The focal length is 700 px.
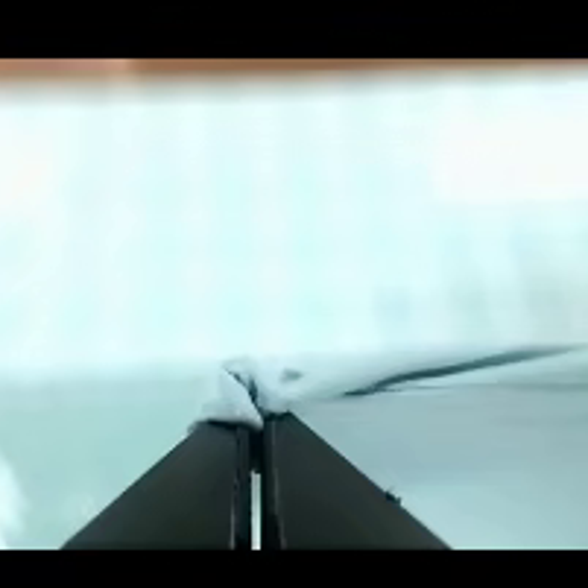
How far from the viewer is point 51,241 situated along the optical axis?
65.0 centimetres

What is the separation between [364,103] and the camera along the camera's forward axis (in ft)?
2.414

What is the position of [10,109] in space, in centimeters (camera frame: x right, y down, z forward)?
(-29.0, -18.9, 71.4)

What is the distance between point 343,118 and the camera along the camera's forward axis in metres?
0.726

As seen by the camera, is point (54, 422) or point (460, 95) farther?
point (460, 95)

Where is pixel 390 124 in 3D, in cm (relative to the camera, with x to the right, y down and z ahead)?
(9.8, -17.3, 72.6)

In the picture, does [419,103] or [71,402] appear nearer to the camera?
[71,402]

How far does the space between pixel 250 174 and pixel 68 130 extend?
19.1 cm

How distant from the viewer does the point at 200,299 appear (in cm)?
63.0

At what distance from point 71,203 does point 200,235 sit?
0.425 ft

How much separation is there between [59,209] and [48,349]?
0.144 m

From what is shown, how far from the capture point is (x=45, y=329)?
24.10 inches

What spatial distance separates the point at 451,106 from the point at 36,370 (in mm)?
485

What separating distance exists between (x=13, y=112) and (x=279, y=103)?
27.3 cm

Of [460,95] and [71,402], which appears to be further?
[460,95]

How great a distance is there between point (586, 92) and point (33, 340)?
1.997ft

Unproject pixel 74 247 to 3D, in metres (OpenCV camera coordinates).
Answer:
(-0.204, -0.044, 0.648)

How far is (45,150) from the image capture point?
69.3 centimetres

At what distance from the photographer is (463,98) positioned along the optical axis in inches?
29.33

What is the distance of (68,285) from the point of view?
0.631 m

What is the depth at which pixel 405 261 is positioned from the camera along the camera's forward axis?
65.7 cm
